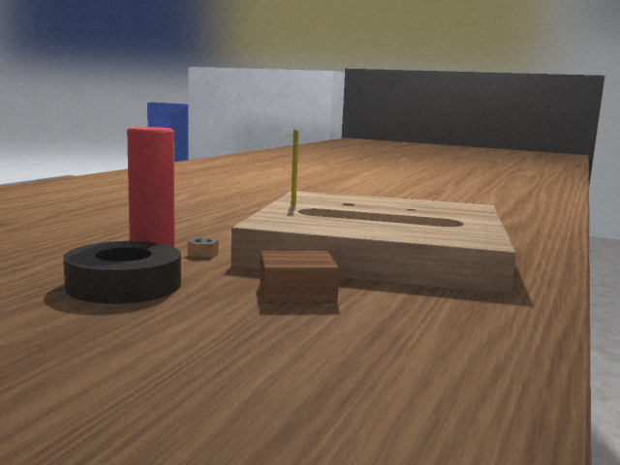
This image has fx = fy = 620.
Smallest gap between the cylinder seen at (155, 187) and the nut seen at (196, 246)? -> 13 mm
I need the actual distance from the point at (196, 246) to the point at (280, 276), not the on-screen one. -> 107 mm
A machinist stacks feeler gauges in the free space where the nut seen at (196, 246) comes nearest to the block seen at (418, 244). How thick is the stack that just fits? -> 18 mm
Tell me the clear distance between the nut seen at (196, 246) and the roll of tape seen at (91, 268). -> 40 mm
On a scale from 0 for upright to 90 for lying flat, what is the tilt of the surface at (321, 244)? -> 0°
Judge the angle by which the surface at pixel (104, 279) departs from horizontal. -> 90°
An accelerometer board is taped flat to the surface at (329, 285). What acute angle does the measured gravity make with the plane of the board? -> 0°
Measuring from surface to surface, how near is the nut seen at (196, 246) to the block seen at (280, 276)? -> 66 mm
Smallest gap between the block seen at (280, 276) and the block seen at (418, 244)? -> 16 mm
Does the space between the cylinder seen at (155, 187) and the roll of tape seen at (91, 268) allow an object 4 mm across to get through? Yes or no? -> yes
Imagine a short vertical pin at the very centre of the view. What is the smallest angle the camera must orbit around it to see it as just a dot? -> 77°
